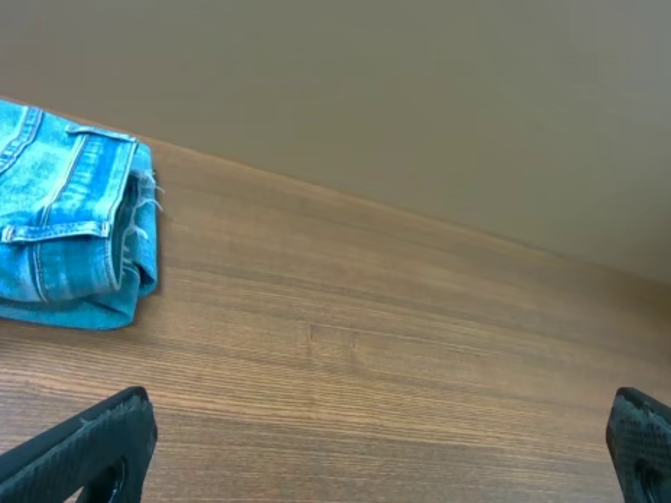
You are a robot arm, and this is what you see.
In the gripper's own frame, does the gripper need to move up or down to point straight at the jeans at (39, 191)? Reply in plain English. In the gripper's own frame, the vertical direction toward the jeans at (39, 191) is down.
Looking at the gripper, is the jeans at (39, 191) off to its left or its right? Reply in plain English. To bring the tool in line with the jeans at (39, 191), nudge it left.
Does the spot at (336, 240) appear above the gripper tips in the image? Yes.
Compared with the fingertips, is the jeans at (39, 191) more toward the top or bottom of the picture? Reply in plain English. The jeans at (39, 191) is closer to the top edge than the fingertips.
